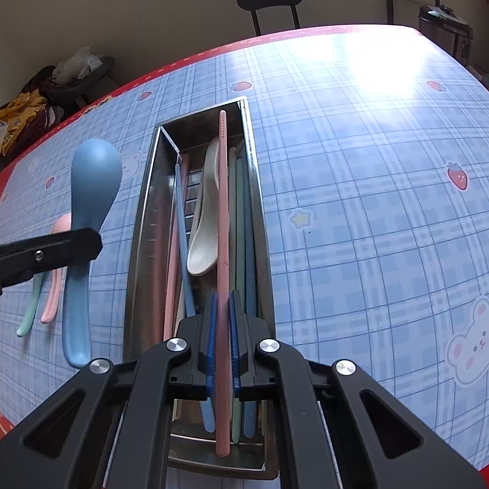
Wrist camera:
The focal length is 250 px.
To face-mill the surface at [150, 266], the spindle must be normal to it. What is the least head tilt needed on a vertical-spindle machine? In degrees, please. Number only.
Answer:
85
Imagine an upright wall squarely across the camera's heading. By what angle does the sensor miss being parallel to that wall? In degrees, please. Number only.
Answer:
63
